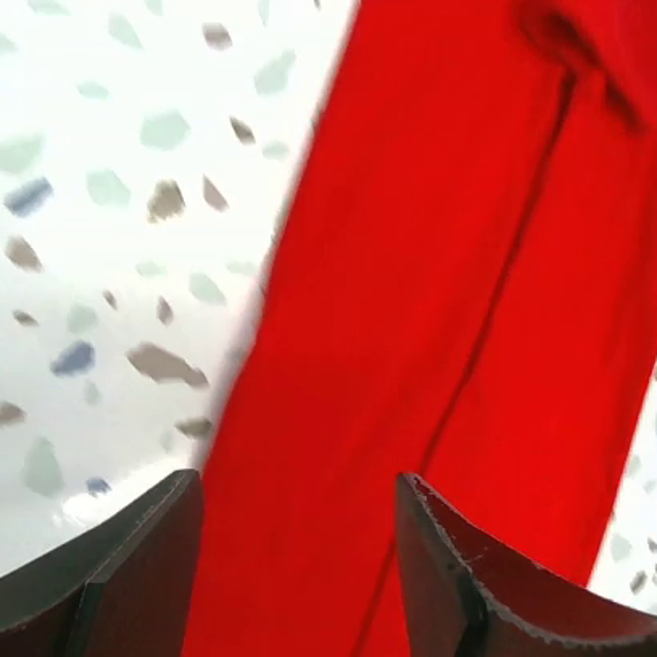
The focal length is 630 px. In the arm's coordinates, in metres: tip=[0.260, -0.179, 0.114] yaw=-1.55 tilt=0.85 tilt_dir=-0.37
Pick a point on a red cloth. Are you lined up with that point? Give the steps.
Red cloth: pixel (498, 203)
Going straight down, the gripper lands at: (196, 426)
Offset right in the picture ≈ 0.140 m
Offset up in the picture ≈ 0.097 m
Picture right, in the arm's axes = (cos(yaw), sin(yaw)) = (cos(-1.55), sin(-1.55)) = (0.021, -1.000)
Picture up, in the arm's axes = (-sin(yaw), cos(yaw)) = (1.000, 0.021)
Move = offset right * picture right + offset up * picture up = 0.140 * (0.021, -1.000) + 0.097 * (1.000, 0.021) = (0.100, -0.138) m
New position = tip + move = (0.260, -0.179) + (0.100, -0.138) = (0.360, -0.317) m
Length of the move = sqrt(0.100^2 + (-0.138)^2) = 0.170 m
Lined up (within 0.02 m)? 0.170 >= 0.02, so no
